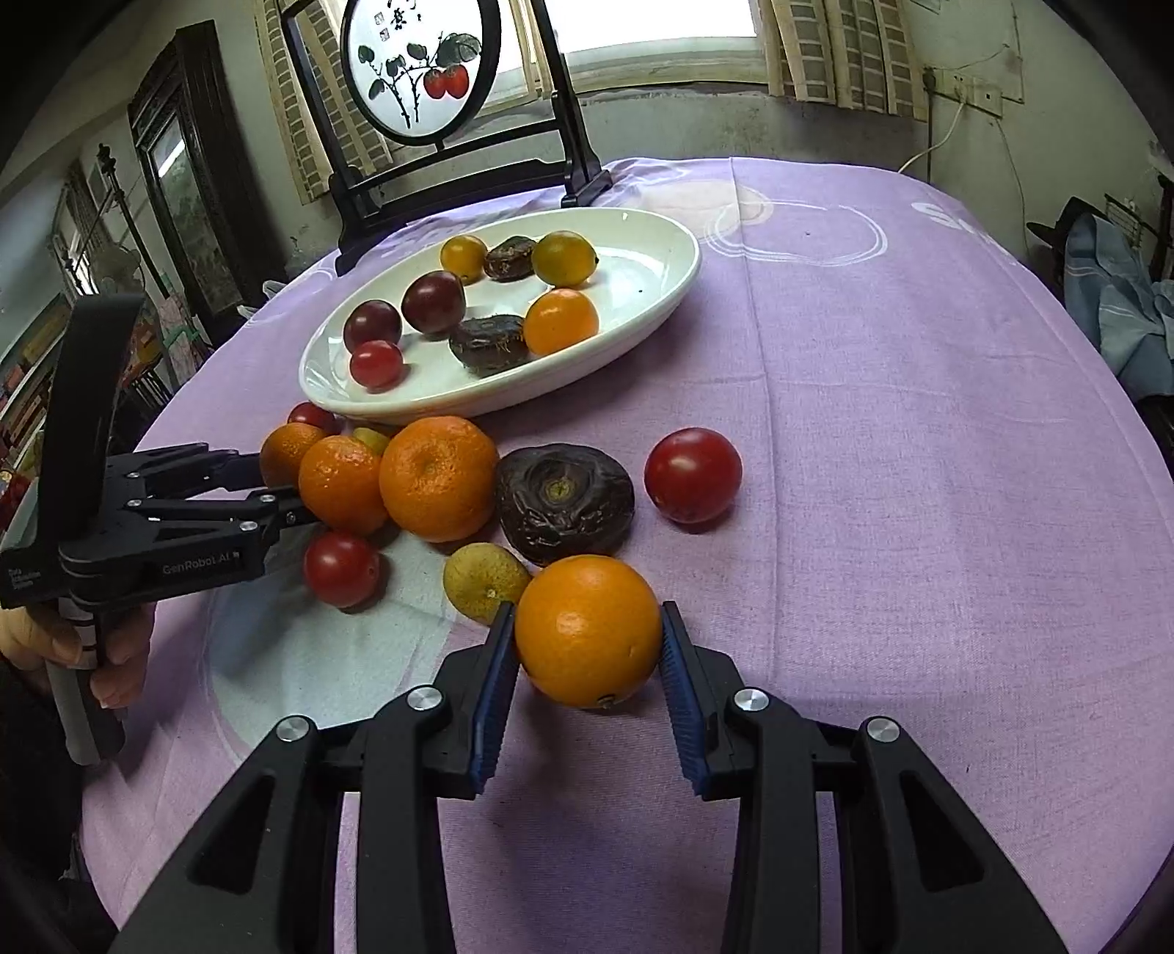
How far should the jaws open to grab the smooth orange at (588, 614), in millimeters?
roughly 35 mm
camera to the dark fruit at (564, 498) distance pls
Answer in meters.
0.143 m, roughly.
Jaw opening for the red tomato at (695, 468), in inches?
Something like 1.2 in.
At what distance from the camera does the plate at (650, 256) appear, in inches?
About 10.6 in from the camera.
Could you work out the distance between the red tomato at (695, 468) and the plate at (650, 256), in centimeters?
Approximately 20.2 cm.
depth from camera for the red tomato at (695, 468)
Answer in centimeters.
Around 13.7 cm.
